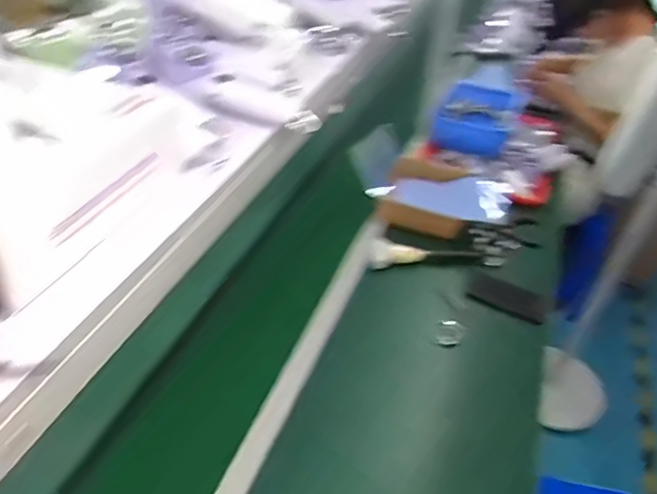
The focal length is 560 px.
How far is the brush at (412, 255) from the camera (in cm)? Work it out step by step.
Opposite edges: (369, 265), (481, 252)
Real size across the view ≈ 25.7 cm
Apparent size = √((481 − 369)² + (265 − 252)²) = 113 px
Distance = focal length × real size / apparent size = 560 × 25.7 / 113 = 127.4 cm
